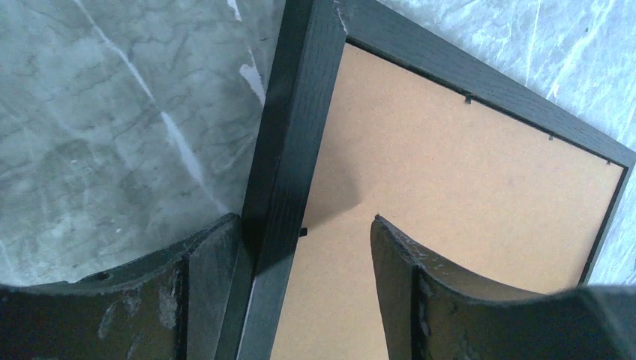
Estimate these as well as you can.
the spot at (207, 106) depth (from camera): 13.3 centimeters
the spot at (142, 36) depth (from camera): 11.5 centimeters
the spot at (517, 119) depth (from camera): 23.5 centimeters
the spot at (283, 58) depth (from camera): 13.7 centimeters
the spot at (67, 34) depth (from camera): 10.4 centimeters
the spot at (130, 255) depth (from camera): 13.3 centimeters
